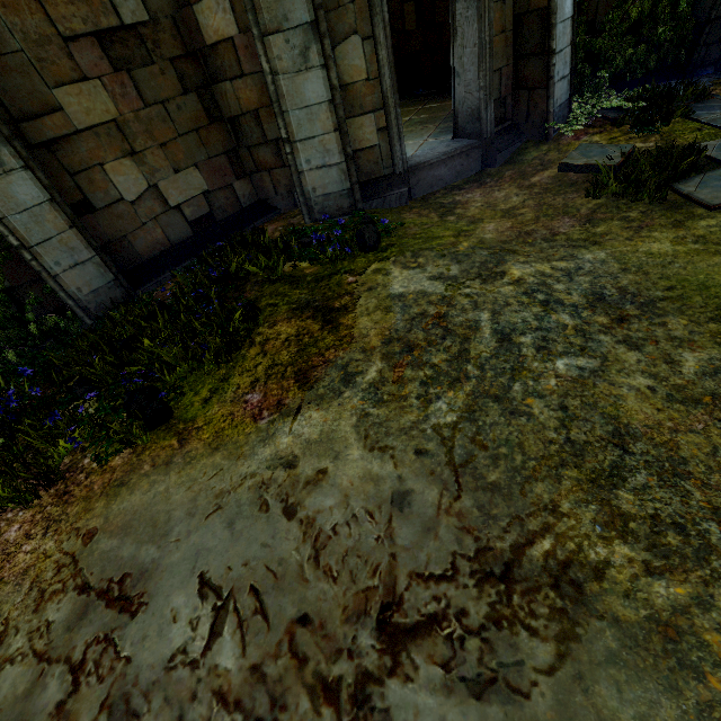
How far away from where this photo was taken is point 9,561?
269cm

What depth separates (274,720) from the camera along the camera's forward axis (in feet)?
5.79

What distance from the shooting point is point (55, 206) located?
4.48 meters

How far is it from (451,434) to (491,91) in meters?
6.52

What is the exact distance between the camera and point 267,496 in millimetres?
2629

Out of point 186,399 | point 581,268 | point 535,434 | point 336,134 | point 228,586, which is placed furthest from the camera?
point 336,134

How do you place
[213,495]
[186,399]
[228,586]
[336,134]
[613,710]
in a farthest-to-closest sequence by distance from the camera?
[336,134] > [186,399] > [213,495] > [228,586] > [613,710]

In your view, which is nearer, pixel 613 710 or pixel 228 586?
pixel 613 710

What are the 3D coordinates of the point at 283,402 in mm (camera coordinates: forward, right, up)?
(3258, -697, -382)

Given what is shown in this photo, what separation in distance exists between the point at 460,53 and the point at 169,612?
839 cm

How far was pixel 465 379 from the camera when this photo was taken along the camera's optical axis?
3020 millimetres

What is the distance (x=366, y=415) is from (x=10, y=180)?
4929 mm

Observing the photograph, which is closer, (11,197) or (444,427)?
(444,427)

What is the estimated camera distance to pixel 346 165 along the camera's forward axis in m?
5.54

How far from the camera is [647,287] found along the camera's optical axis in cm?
350

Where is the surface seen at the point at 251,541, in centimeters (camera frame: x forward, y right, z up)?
(242, -73, -121)

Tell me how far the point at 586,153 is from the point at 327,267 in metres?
4.40

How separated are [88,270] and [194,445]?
137 inches

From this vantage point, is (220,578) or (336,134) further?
(336,134)

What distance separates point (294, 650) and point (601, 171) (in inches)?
263

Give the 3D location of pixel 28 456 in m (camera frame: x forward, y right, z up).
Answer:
(3.19, -2.94, -0.85)

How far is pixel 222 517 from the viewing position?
2584mm

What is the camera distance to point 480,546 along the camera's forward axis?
209 centimetres
